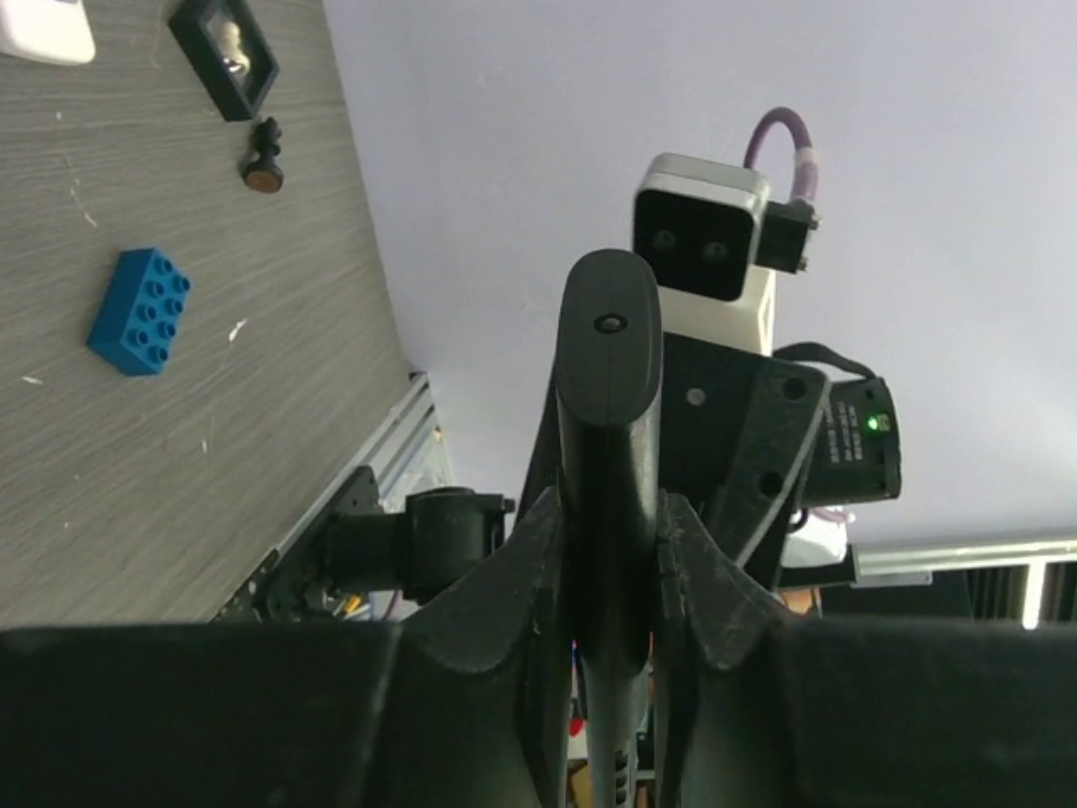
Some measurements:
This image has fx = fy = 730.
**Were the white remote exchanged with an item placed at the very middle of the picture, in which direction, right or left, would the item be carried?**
left

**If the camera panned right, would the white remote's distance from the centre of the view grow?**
yes

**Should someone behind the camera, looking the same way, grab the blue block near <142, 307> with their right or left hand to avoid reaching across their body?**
left

